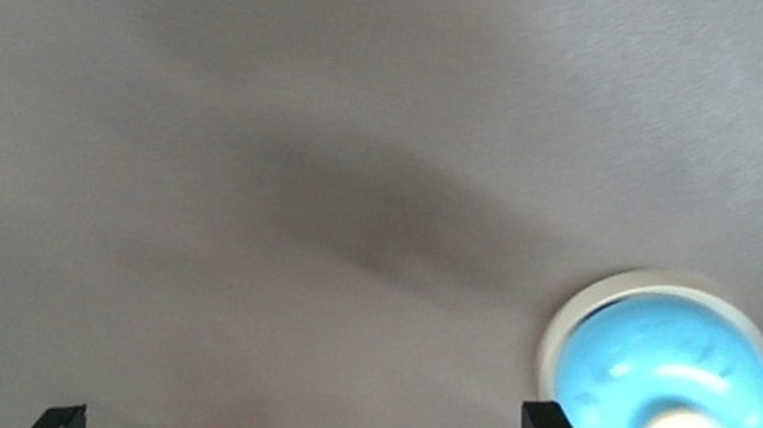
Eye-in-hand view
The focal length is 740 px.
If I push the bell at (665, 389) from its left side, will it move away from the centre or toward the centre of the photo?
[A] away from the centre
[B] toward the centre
A

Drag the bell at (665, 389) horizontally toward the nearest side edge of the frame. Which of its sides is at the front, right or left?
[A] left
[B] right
B

